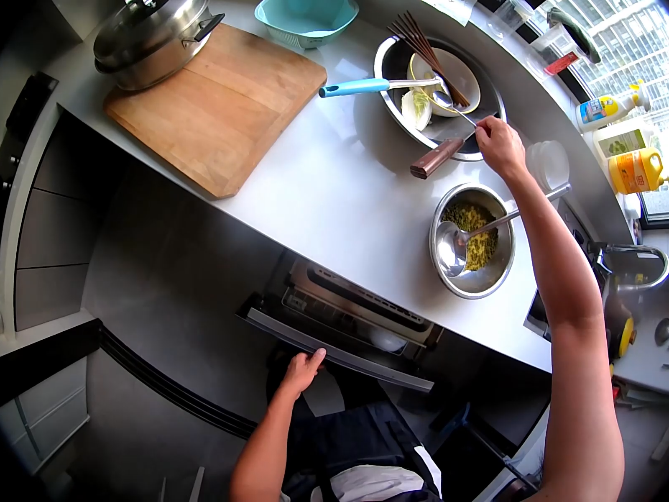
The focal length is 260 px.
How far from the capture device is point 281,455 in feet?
1.112

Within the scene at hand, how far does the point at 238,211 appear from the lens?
1.425ft

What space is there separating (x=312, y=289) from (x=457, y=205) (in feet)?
1.313

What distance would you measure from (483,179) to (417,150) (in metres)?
0.315

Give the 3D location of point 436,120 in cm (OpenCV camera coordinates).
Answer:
(22.0, -28.5, 47.9)

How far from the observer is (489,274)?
47.3 centimetres

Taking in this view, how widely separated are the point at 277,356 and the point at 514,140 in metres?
1.102

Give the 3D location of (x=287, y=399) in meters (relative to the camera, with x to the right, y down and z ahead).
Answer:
(-0.094, 0.292, 0.439)

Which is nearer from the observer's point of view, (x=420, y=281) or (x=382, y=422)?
(x=420, y=281)

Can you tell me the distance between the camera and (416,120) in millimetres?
438

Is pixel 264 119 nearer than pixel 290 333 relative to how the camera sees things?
Yes

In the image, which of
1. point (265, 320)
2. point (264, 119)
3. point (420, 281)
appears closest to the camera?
point (264, 119)

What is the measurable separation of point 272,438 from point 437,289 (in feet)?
1.433

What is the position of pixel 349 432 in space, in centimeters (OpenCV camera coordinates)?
(3.2, 45.8, 53.3)

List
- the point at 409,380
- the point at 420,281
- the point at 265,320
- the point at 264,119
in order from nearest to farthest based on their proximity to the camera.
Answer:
the point at 264,119 < the point at 420,281 < the point at 265,320 < the point at 409,380

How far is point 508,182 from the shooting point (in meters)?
0.308

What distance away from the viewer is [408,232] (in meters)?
0.492

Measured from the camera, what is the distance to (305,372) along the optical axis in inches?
19.87

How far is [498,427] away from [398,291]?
1027 mm

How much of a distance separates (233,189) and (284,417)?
0.432 m

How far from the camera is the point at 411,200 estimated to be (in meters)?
0.500

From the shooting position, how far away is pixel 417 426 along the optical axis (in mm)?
1229
